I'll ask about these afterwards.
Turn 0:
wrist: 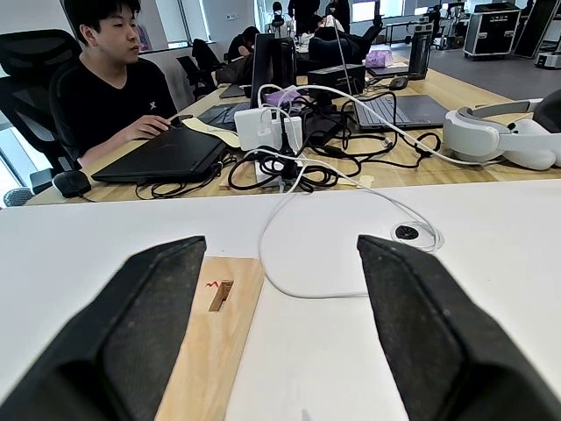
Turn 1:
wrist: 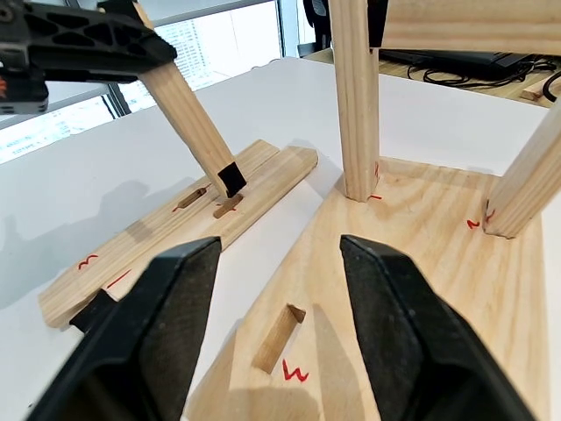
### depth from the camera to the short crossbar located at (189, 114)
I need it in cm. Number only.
18.1

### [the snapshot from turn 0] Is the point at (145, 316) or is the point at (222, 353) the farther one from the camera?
point at (222, 353)

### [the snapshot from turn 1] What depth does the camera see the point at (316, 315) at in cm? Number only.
14.6

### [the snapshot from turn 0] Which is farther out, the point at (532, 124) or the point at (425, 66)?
point at (425, 66)

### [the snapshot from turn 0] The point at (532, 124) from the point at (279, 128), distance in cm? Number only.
44.3

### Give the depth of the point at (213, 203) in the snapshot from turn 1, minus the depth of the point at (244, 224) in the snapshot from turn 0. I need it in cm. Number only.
-15.4

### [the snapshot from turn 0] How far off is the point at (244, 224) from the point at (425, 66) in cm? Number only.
128.0

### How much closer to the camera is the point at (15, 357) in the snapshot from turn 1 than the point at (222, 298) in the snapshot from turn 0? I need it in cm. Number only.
10.6

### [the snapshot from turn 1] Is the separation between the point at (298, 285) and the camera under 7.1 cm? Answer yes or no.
No

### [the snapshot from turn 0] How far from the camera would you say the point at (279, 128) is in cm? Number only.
53.0

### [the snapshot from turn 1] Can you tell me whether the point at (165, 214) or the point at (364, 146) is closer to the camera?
point at (364, 146)

